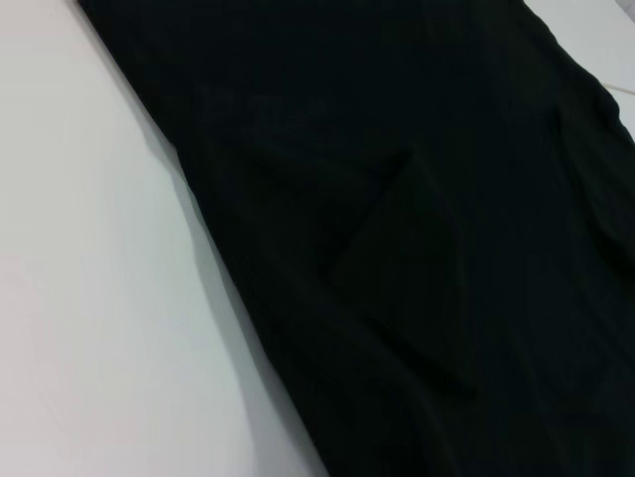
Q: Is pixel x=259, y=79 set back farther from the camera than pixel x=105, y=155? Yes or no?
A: yes
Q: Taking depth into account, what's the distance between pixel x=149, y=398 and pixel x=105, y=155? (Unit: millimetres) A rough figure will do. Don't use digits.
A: one hundred two millimetres
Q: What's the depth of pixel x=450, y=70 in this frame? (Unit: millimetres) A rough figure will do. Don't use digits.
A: four hundred fifty-five millimetres
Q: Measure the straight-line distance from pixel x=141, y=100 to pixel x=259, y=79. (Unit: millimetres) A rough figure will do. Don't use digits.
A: seventy millimetres
